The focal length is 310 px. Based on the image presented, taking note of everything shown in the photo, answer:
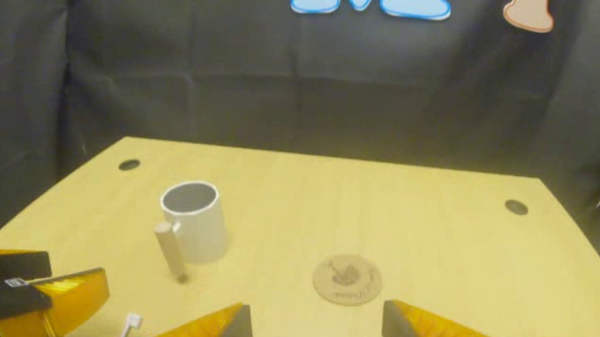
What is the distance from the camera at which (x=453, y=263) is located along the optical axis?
40.3cm

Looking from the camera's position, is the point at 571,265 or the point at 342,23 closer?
the point at 571,265

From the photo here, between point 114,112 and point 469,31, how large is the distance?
108.6 centimetres

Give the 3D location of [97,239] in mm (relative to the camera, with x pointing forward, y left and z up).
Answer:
(409, 338, -131)

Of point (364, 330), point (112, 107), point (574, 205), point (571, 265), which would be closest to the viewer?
point (364, 330)

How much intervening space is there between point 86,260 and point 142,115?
64.2cm

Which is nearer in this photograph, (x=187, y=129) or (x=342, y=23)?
(x=342, y=23)

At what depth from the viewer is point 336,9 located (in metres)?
0.616

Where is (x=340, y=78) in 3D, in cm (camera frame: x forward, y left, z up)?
(69.2, -9.4, 24.3)

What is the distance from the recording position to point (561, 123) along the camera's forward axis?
0.569 meters

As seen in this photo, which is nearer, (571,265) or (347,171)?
(571,265)

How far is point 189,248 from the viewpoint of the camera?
37.7 centimetres

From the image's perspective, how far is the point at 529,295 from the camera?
31.5 centimetres

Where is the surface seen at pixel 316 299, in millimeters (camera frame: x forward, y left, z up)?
(354, -19, -190)

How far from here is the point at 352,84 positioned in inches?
27.16

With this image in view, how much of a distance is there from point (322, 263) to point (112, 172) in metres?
0.522

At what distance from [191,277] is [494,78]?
30.04 inches

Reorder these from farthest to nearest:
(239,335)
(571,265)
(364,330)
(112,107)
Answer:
(112,107) > (571,265) > (364,330) > (239,335)

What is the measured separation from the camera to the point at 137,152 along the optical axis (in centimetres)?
70.9

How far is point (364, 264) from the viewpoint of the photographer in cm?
40.7

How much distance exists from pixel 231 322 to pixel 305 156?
0.610m

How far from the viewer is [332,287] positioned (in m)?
0.371

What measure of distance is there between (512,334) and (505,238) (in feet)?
0.741
